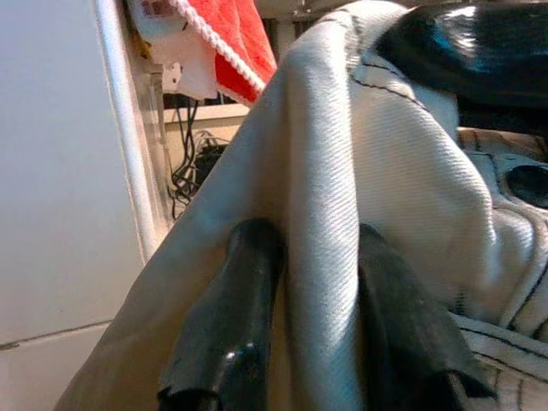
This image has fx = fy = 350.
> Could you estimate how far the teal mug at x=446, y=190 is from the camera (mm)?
Not in frame
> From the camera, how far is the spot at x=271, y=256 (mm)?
Approximately 79mm
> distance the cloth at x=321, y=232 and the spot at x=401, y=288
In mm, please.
Approximately 19mm
